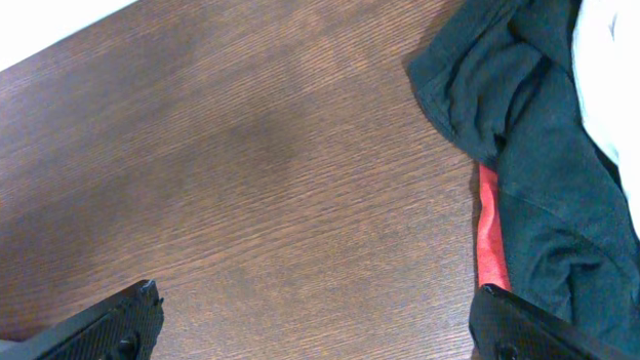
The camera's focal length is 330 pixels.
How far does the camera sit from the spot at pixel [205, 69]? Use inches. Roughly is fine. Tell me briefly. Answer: About 11 inches.
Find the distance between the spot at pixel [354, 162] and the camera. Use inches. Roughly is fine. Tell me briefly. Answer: 10 inches.
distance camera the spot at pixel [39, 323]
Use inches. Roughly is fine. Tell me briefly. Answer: Looks like 11 inches.
